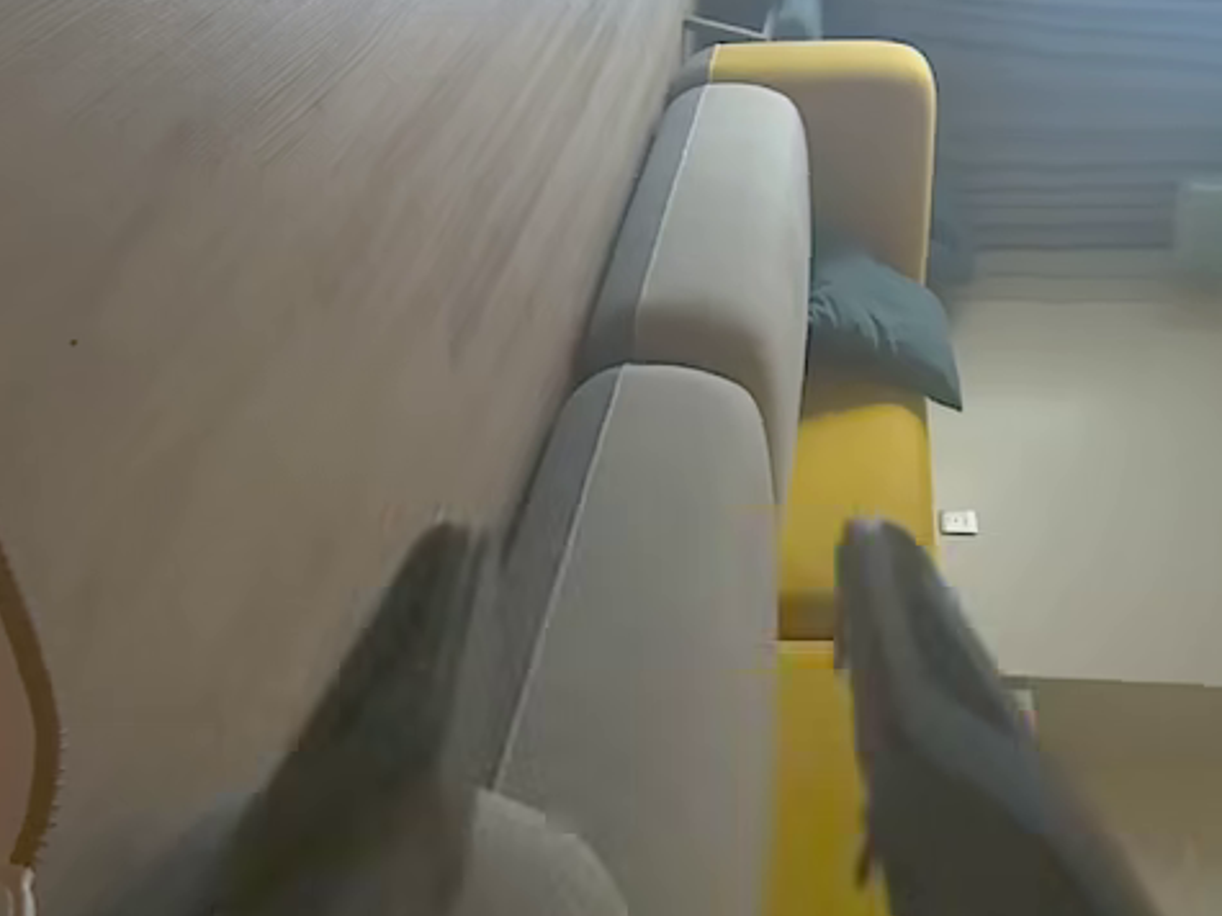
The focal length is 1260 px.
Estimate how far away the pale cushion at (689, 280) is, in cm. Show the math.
True size ~ 36.3 cm
Endpoints: (607, 270), (803, 294)
Size in the image = sqrt((803 - 607)**2 + (294 - 270)**2) = 197 px
Distance from the camera = focal length * true size / size in the image = 1260 * 36.3 / 197 = 232.2 cm
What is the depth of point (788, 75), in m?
3.099
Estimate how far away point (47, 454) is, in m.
0.768
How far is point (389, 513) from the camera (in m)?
1.336
